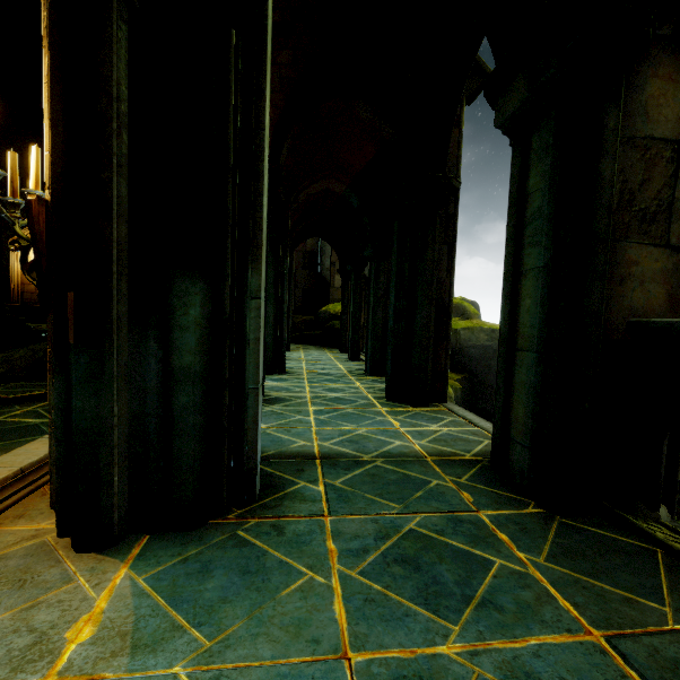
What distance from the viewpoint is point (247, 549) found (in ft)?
6.28

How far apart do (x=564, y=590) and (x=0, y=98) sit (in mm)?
27248

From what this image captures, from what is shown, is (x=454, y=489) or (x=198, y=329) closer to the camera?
(x=198, y=329)

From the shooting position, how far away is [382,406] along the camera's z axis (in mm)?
5349

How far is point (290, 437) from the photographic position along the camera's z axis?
3.75m

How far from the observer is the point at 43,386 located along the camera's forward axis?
251 inches

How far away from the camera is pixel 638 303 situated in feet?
7.88

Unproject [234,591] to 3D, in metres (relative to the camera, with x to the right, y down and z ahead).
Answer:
(-0.47, 1.14, 1.62)

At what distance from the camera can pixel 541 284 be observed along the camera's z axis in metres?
2.61

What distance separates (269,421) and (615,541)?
3.32 metres

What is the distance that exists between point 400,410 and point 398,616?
3720 mm

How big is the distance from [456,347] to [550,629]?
14.0m

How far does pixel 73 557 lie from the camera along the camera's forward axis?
5.94 ft

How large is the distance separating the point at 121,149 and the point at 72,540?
2.02m

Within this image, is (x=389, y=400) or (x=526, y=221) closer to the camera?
(x=526, y=221)

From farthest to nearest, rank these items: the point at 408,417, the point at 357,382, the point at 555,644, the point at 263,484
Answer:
the point at 357,382
the point at 408,417
the point at 263,484
the point at 555,644

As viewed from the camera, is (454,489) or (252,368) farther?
(454,489)

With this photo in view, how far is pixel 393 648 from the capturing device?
1346mm

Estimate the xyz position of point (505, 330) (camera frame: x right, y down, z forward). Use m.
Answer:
(1.38, -0.07, 3.00)

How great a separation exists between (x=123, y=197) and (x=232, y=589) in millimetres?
1986

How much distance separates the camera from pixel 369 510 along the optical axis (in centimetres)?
235

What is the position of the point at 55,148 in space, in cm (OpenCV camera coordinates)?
(-143, -96, 187)

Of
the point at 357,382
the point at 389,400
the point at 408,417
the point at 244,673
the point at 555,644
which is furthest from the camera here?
the point at 357,382
